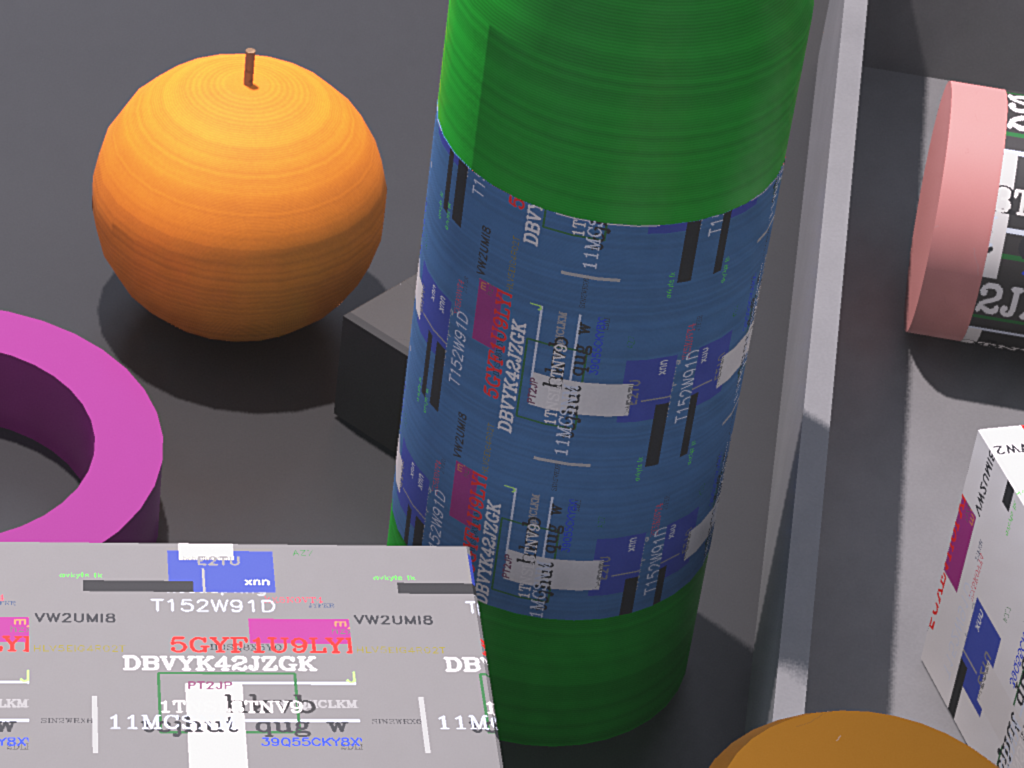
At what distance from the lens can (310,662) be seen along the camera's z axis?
69.0 cm

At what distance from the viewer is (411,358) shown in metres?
0.745

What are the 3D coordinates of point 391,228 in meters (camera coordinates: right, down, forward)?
(-0.034, -0.044, 0.933)

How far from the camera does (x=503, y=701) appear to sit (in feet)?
2.516

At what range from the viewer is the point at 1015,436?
2.502 feet

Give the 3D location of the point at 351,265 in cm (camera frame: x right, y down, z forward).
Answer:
(-4.2, -3.1, 86.0)

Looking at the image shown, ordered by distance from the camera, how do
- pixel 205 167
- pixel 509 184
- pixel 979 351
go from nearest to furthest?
pixel 509 184
pixel 205 167
pixel 979 351

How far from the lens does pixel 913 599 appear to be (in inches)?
32.54

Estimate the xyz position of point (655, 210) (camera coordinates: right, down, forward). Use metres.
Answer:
(0.030, -0.036, 0.682)

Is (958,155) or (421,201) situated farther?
(421,201)

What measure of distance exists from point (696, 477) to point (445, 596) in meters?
0.068

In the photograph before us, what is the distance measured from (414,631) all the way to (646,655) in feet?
0.280

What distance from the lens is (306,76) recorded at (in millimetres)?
866

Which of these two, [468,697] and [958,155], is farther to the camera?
[958,155]

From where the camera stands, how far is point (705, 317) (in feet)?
2.320

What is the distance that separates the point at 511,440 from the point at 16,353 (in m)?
0.167

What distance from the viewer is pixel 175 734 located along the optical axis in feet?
2.194

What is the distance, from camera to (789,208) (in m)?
0.963

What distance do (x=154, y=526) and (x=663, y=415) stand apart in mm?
153

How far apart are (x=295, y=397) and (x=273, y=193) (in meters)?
0.060

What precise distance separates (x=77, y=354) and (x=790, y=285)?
0.702 feet

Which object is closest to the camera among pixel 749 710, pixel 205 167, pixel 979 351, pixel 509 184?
pixel 509 184

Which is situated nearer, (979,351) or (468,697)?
(468,697)
